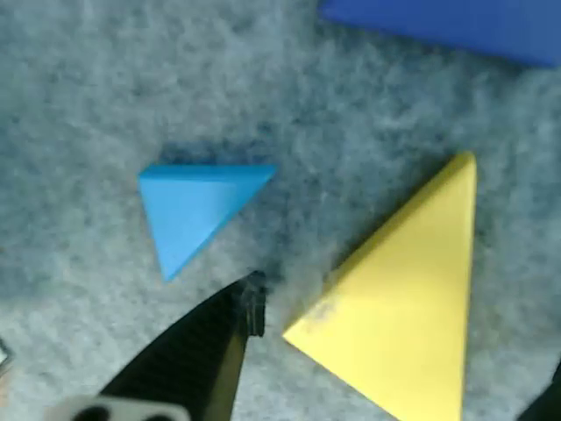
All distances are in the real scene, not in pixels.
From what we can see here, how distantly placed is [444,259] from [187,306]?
0.078m

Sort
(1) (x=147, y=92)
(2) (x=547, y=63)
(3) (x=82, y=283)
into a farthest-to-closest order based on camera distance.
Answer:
(3) (x=82, y=283) > (1) (x=147, y=92) > (2) (x=547, y=63)

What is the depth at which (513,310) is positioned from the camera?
0.107 meters

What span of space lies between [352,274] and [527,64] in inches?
2.35

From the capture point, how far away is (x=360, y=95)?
0.089 meters

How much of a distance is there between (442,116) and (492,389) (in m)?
0.086

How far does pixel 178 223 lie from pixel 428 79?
0.225 ft

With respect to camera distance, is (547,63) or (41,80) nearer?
(547,63)

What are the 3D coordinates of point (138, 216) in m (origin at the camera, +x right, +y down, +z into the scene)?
(-0.043, 0.002, 0.113)

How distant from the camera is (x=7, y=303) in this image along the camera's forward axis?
0.444 feet

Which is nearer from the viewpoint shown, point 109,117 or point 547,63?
point 547,63

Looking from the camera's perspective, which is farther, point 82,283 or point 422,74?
point 82,283

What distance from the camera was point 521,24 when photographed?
0.233 feet

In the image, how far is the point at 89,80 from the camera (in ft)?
0.321

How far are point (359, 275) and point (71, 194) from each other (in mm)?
84

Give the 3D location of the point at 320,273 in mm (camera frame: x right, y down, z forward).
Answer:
(8, 17, 111)

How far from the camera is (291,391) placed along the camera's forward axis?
13.4 cm

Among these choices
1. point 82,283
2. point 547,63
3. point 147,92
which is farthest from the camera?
point 82,283

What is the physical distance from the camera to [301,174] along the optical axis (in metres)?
0.099

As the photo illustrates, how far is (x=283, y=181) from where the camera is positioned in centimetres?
10.1

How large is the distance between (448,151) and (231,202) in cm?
5.2

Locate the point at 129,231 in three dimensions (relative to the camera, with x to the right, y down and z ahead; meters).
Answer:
(-0.047, 0.006, 0.116)

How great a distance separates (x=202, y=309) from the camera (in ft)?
0.338
